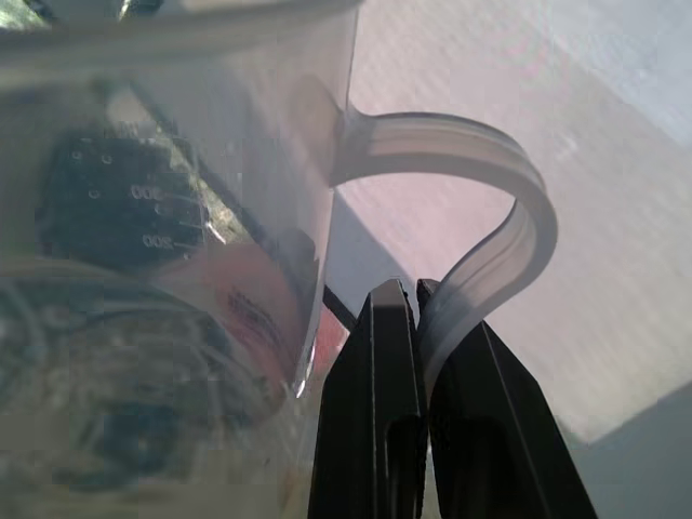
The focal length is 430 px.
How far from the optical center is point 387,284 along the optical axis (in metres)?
0.08

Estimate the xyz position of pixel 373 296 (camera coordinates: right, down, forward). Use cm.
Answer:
(0.6, 0.7, 7.8)

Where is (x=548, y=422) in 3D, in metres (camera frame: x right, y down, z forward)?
(0.030, 0.024, 0.062)

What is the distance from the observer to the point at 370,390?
0.07m

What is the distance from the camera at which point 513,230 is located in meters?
0.07

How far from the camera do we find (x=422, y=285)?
0.262 feet

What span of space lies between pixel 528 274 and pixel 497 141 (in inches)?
0.87

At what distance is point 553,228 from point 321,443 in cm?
5.1

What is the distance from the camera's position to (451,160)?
0.07 meters

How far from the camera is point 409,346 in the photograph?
69 millimetres

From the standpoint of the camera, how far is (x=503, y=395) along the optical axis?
6.4 centimetres

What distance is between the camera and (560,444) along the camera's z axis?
0.199ft

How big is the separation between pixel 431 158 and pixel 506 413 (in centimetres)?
4.0

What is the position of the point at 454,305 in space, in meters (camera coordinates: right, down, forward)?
(0.020, 0.008, 0.075)

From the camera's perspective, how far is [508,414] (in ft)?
0.20

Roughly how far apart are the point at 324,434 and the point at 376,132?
0.168 ft
